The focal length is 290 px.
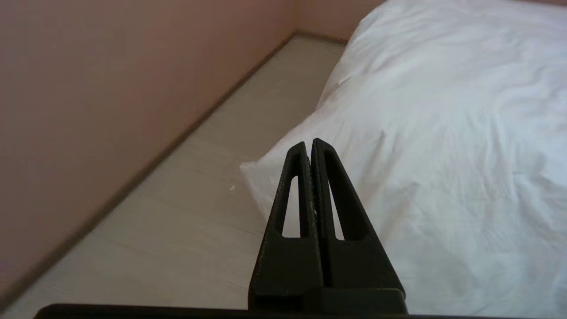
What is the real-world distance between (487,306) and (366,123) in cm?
36.8

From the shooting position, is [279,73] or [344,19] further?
[344,19]

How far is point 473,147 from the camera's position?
0.474 m

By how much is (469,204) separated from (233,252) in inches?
26.86

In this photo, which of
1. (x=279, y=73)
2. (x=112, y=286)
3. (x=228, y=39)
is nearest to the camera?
(x=112, y=286)

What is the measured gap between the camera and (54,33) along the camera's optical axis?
0.689 metres

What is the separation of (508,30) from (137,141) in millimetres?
1406

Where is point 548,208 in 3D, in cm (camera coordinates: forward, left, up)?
(44.1, -40.7, -7.4)

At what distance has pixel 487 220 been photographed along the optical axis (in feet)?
1.524

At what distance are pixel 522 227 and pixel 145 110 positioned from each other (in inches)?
44.09

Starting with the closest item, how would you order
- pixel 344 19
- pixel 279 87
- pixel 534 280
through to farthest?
pixel 534 280 < pixel 279 87 < pixel 344 19

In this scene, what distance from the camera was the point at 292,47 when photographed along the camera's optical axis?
7.437 ft

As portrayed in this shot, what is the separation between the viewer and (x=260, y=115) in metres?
1.511

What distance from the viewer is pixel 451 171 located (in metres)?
0.478

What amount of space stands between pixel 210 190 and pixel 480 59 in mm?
937

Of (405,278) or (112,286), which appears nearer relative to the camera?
(405,278)

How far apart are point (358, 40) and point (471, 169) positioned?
22.38 inches

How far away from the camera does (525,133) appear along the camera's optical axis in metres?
0.467

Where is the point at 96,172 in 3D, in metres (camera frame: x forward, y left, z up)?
(0.906, 0.608, -0.037)

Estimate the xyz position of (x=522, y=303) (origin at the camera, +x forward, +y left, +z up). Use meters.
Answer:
(0.460, -0.382, -0.232)

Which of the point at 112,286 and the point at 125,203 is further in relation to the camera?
the point at 125,203

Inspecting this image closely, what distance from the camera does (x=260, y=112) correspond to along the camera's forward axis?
153.2cm

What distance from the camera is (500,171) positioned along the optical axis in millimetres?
461
